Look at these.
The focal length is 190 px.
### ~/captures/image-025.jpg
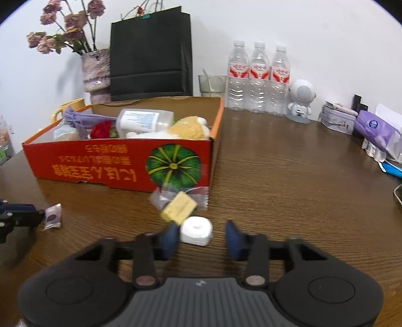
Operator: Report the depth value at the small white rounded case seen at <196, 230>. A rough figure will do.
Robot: 162 mm
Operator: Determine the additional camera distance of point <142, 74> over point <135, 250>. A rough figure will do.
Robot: 392 mm
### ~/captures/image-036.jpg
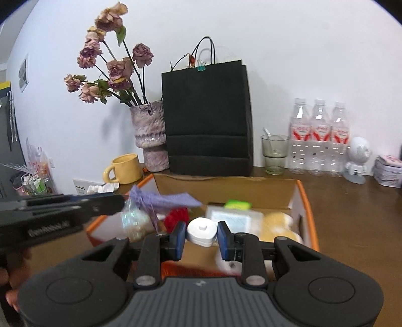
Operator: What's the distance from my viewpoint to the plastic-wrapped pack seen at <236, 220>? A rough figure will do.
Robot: 258 mm
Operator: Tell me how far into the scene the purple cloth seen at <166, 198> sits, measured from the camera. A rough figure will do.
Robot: 339 mm
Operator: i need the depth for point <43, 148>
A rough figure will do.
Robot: 1239 mm
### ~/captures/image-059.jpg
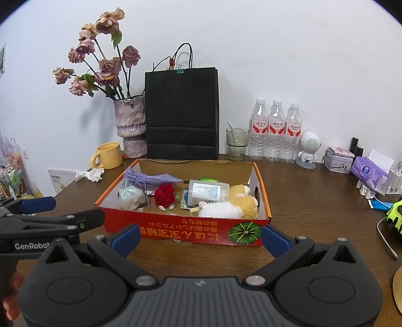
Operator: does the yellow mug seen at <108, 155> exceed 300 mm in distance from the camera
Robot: Yes
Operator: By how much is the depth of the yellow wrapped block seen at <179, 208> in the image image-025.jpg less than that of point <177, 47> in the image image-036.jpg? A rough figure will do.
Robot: 343 mm
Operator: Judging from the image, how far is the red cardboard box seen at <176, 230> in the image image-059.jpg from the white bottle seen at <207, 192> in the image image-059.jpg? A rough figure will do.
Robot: 101 mm
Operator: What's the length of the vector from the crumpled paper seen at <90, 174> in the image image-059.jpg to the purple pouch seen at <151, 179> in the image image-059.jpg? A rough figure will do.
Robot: 307 mm
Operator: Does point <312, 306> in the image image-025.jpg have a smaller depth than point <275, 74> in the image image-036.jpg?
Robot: Yes
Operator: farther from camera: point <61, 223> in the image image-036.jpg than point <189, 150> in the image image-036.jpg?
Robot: No
